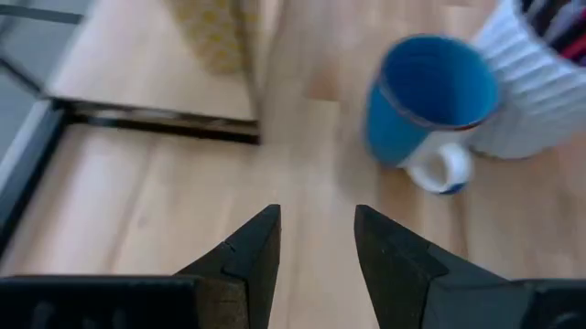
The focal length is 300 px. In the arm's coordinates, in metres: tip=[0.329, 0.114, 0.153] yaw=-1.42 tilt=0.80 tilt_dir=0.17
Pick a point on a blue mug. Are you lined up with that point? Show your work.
Blue mug: at (426, 101)
Spot straight below the gripper: (312, 270)
Gap right in the image: about 0.108 m
Gap up in the image: about 0.142 m
Image right, in the arm's axes = (cos(yaw), sin(yaw)) = (cos(-1.42), sin(-1.42)) = (0.150, -0.989)
Image up, in the arm's axes = (-sin(yaw), cos(yaw)) = (0.989, 0.150)
Move = gap right * image right + gap up * image up = 0.108 * (0.150, -0.989) + 0.142 * (0.989, 0.150) = (0.157, -0.086) m
New position = tip + move = (0.329, 0.114) + (0.157, -0.086) = (0.486, 0.028) m
Length of the move = sqrt(0.157^2 + (-0.086)^2) = 0.179 m
Lined up (within 0.02 m)? 0.179 >= 0.02, so no
